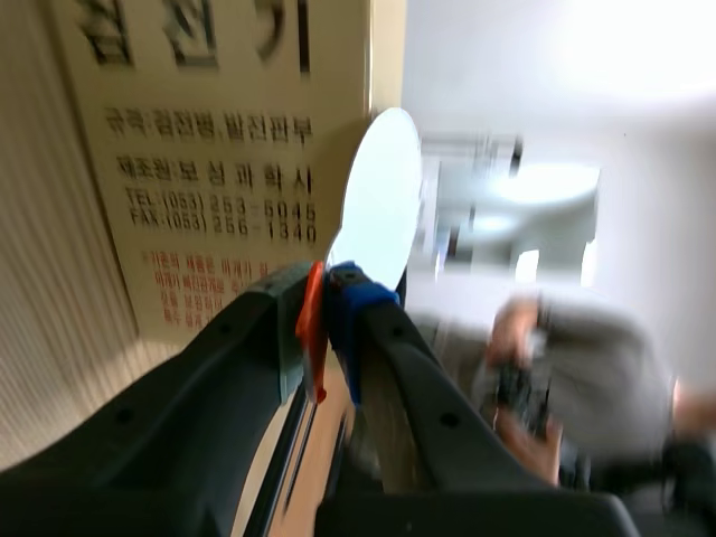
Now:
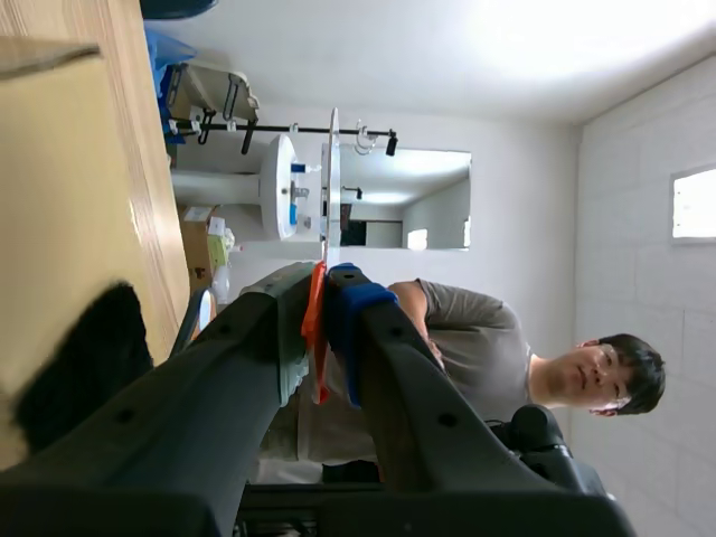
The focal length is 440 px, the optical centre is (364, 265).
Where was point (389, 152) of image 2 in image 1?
[514, 164]
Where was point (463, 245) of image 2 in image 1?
[586, 268]
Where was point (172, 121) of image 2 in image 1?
hidden
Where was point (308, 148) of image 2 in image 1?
[426, 163]
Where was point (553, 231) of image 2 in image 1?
[695, 258]
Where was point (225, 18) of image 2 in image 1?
hidden
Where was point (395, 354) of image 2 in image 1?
on the gripper
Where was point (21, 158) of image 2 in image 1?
out of view
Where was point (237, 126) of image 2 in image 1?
hidden
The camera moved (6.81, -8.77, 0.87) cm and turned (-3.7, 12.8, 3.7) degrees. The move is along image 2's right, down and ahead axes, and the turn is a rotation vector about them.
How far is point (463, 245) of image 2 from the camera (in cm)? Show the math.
Same point in image 1: (586, 268)
Lens distortion: small
Corrected for the turn = (586, 268) rotated by (3.7, -12.8, -3.7) degrees = (473, 230)
Disparity in y = 230 − 245 = -15 px
Pixels from centre = 230 − 265 = -35 px
Depth = (focal length × move down − pixels from centre × move ahead) ÷ disparity = (440 × (-8.77) − (-35) × 0.87) ÷ (-15) = (-3858.8 − (-30.45)) ÷ (-15) = -3828.35 ÷ (-15) = 255.2 cm
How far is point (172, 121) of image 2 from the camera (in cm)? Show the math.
Same point in image 1: hidden, so can't triangulate
Depth ≈ 174.8 cm
